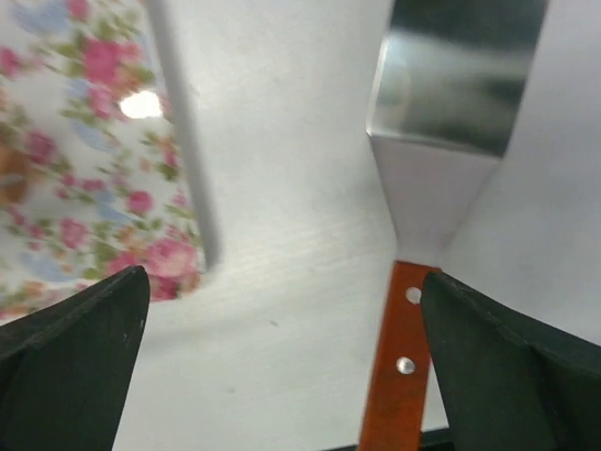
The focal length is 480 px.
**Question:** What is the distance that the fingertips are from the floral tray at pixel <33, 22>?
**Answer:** 22 cm.

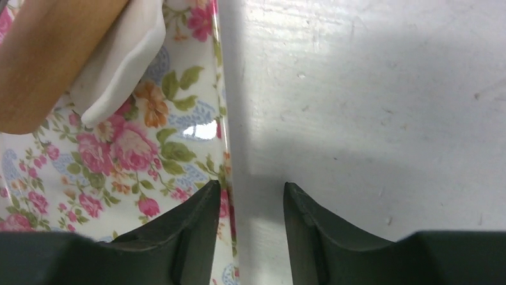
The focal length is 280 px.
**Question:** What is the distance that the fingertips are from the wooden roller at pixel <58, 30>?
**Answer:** 11 cm.

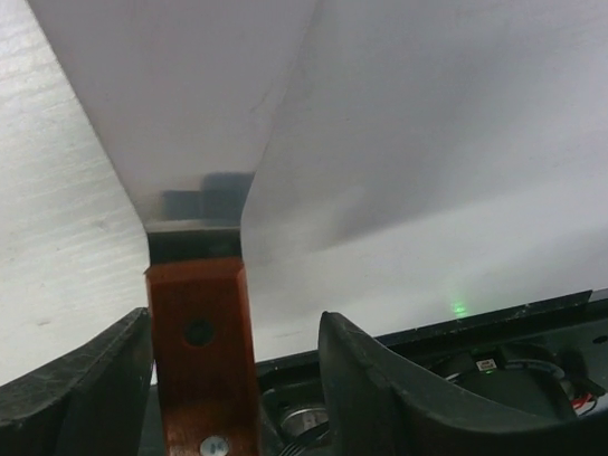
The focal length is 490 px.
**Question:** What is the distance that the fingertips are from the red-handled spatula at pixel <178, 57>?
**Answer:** 8 cm.

